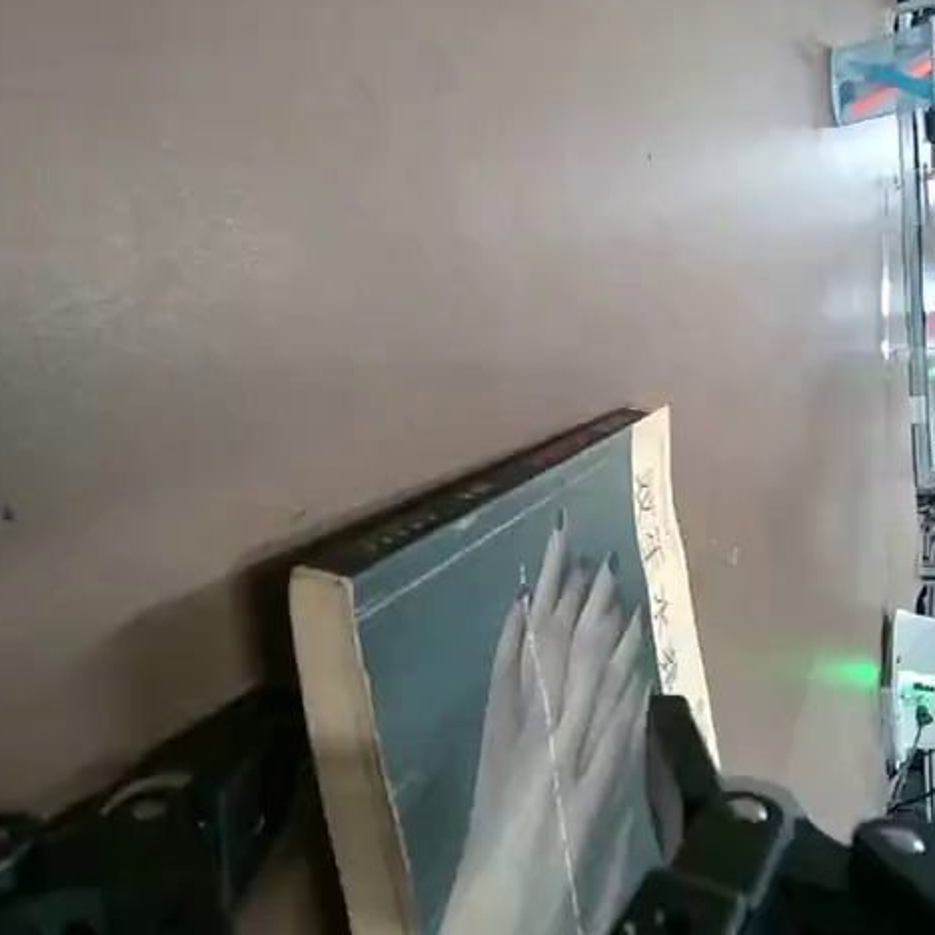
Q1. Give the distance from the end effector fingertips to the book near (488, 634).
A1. 2.0 centimetres

